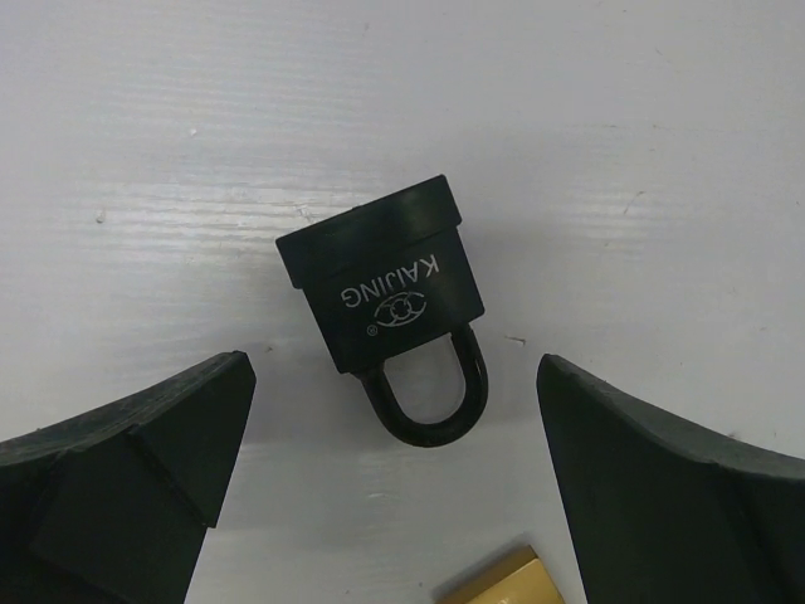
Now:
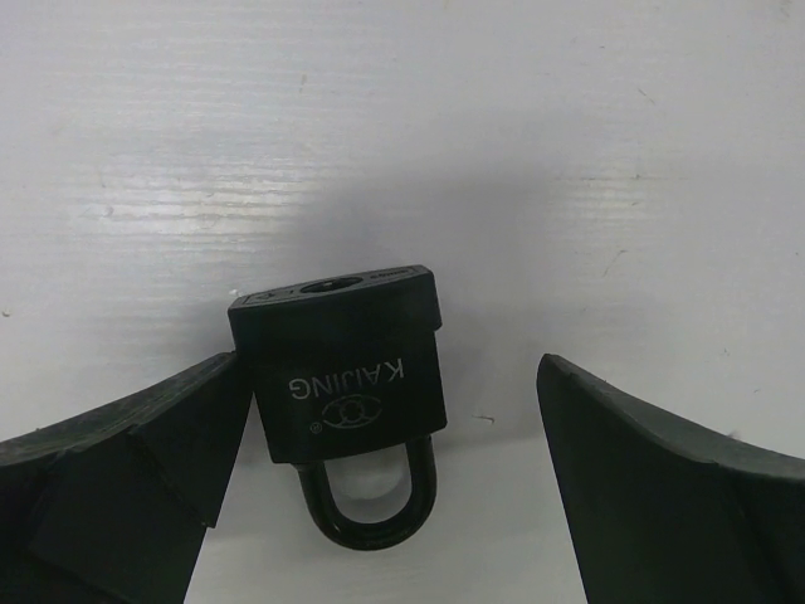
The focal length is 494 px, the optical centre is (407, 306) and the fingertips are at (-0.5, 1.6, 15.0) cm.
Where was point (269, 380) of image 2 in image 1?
[323, 295]
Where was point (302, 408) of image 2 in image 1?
[356, 315]
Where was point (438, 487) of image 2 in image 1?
[489, 377]
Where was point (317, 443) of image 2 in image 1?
[375, 345]
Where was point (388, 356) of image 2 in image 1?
[422, 253]
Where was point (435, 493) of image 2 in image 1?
[487, 382]
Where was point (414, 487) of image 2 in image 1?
[467, 380]
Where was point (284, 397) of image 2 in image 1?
[339, 308]
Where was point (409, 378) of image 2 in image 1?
[443, 271]
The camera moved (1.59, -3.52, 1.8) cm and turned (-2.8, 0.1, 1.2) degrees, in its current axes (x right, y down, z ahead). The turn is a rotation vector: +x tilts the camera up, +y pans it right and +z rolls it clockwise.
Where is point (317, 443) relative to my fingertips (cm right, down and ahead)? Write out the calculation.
Match in image 1: (375, 345)
Lens distortion: small
With the camera's turn undone = (375, 345) rotated by (2.8, -0.1, -1.2) degrees = (375, 321)
Disparity in y = 321 - 443 = -122 px
Pixels from centre = 321 - 306 = 15 px
Depth = (focal length · move down - pixels from centre · move ahead) / disparity = (494 · (-3.52) - 15 · 1.8) / (-122) = (-1738.88 - 27) / (-122) = -1765.88 / (-122) = 14.5 cm
Right of the camera = (x - centre x) · depth / focal length = (317 - 407) · 14.5 / 494 = -2.6 cm
Down from the camera = (y - centre y) · depth / focal length = (443 - 306) · 14.5 / 494 = 4.0 cm
From the fingertips = (right, down, depth) - fingertips = (-2.6, 4.0, 14.5) - (-0.5, 1.6, 15.0) = (-2.1, 2.4, -0.5) cm
Between the fingers? maybe
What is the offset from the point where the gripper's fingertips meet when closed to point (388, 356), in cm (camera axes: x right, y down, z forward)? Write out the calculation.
Match in image 1: (422, 253)
Lens distortion: small
With the camera's turn undone = (422, 253) rotated by (2.8, -0.1, -1.2) degrees = (420, 228)
Disparity in y = 228 - 356 = -128 px
Pixels from centre = 228 - 306 = -78 px
Depth = (focal length · move down - pixels from centre · move ahead) / disparity = (494 · (-3.52) - (-78) · 1.8) / (-128) = (-1738.88 - (-140.4)) / (-128) = -1598.48 / (-128) = 12.5 cm
Right of the camera = (x - centre x) · depth / focal length = (388 - 407) · 12.5 / 494 = -0.5 cm
Down from the camera = (y - centre y) · depth / focal length = (356 - 306) · 12.5 / 494 = 1.3 cm
From the fingertips = (right, down, depth) - fingertips = (-0.5, 1.3, 12.5) - (-0.5, 1.6, 15.0) = (0.0, -0.3, -2.5) cm
Between the fingers? no
